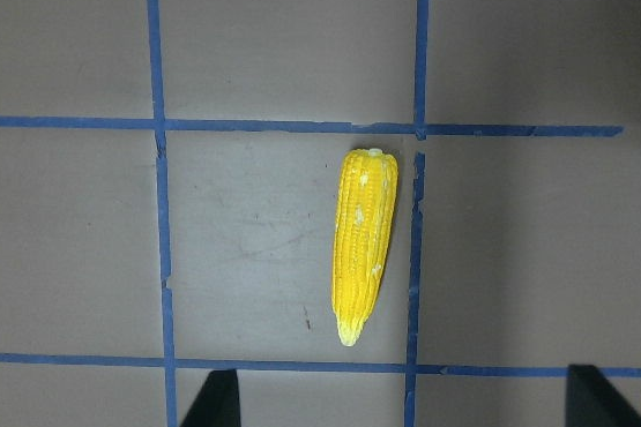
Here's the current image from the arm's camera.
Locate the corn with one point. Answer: [365, 244]
